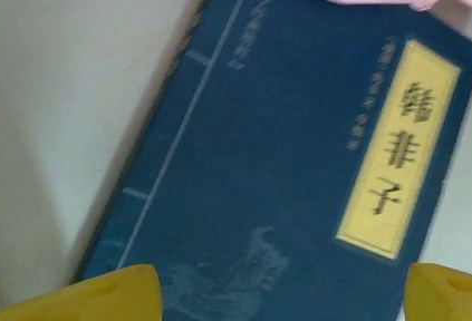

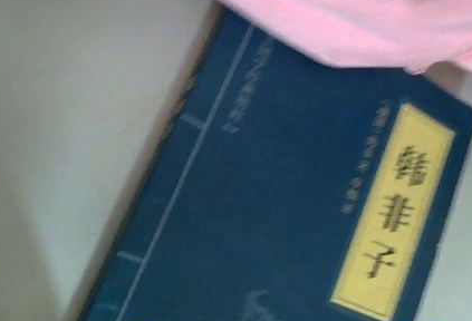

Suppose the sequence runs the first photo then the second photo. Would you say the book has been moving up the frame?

No.

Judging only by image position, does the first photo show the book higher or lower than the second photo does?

Higher.

